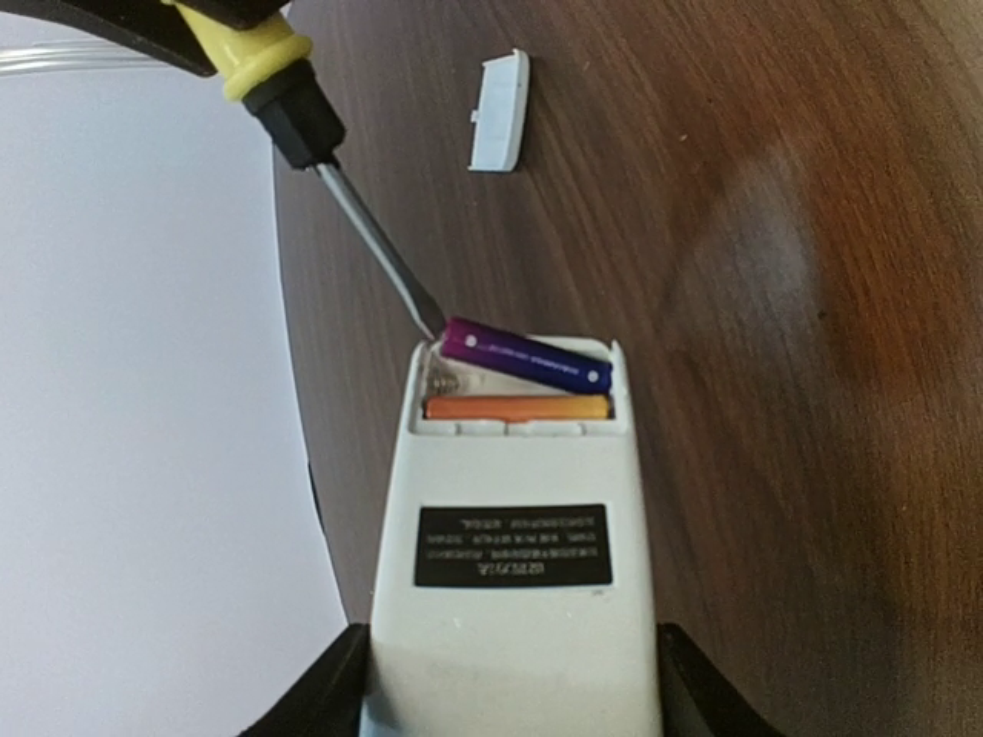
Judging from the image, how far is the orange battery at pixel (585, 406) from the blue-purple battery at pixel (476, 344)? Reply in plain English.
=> Best guess: 30 mm.
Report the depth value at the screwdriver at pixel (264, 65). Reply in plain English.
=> 70 mm.
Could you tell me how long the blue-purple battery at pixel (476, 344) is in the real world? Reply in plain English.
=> About 42 mm, I think.
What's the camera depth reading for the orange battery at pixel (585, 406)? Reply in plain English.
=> Around 119 mm.
